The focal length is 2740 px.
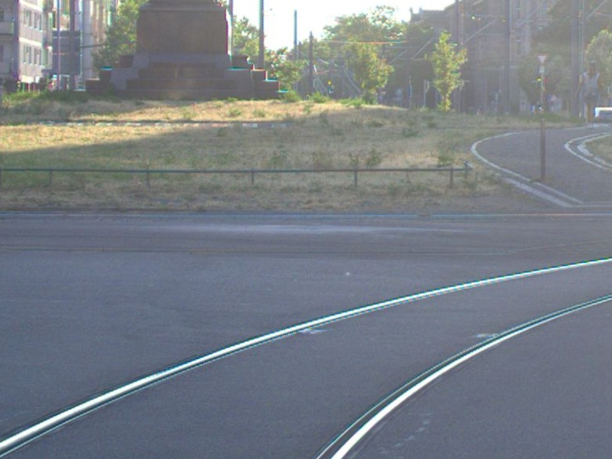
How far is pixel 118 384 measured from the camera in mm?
14853

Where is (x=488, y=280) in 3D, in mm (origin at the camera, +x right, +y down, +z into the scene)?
(1577, 445, 23755)

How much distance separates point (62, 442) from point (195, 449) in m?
0.64

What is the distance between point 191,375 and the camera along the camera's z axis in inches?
613

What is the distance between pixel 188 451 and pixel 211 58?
65.5 meters

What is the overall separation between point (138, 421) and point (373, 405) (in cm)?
134

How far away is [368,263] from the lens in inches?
1004

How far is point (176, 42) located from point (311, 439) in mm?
66212

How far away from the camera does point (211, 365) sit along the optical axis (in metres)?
16.1

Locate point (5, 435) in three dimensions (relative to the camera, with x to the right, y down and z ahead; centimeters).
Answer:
(-137, 93, 1268)

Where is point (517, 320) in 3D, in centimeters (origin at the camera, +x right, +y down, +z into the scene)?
(150, 64, 1944)

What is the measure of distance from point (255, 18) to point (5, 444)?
2617 inches

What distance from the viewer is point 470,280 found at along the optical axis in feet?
78.2

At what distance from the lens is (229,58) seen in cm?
7813

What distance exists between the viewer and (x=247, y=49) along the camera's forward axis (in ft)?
256

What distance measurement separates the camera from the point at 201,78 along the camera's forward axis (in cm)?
7648

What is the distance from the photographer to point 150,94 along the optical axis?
251 ft
